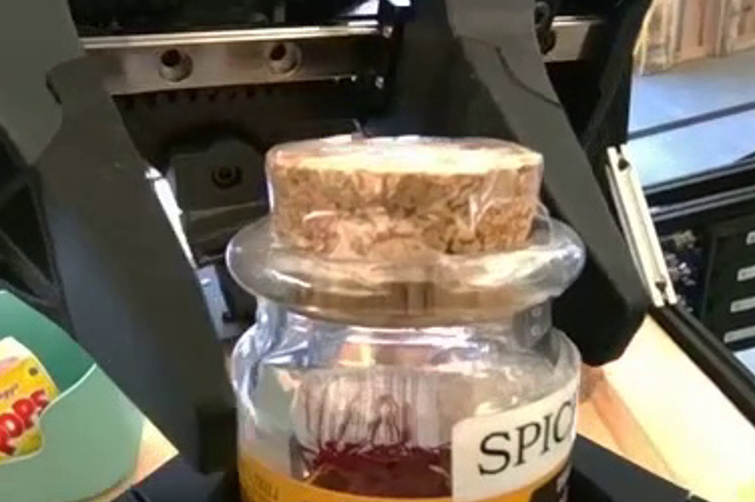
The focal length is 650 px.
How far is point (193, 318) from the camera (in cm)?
6.4
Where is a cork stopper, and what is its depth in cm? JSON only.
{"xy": [410, 197], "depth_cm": 6.2}
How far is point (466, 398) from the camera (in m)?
0.06
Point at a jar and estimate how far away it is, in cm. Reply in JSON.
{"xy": [406, 262], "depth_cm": 6.3}
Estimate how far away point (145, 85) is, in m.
0.12
